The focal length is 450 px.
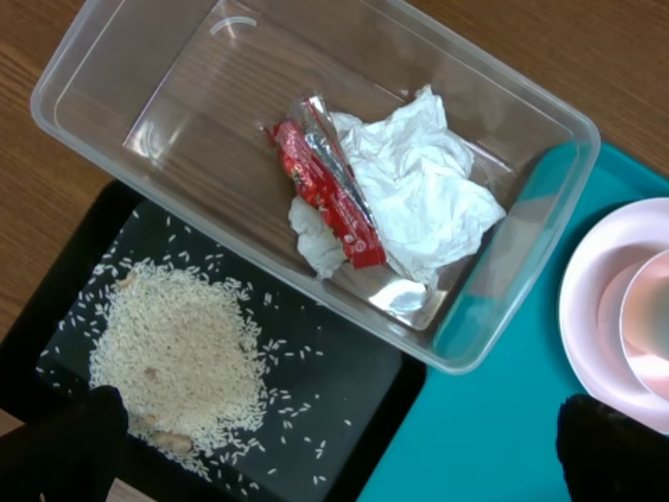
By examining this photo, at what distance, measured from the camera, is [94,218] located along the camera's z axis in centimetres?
35.1

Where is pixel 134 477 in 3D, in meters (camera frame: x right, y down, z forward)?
(-0.146, 0.165, 0.330)

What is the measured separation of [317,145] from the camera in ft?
1.06

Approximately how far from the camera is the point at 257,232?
1.208 feet

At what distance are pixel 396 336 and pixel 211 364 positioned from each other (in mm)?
157

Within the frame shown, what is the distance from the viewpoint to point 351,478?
353mm

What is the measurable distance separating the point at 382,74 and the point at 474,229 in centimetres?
14.8

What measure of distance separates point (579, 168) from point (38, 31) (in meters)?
0.43

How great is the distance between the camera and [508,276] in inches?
11.46

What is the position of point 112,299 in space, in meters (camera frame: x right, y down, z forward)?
(-0.174, 0.038, 0.357)

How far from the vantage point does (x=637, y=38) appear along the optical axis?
1.296ft

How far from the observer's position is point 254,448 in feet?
1.16

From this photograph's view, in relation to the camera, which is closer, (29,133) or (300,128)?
(300,128)

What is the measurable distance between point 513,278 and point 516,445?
6.56 inches

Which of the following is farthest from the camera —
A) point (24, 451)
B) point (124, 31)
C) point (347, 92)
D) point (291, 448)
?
point (347, 92)

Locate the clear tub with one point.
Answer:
(177, 98)

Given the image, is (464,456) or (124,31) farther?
(464,456)

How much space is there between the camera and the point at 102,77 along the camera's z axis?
0.31 meters
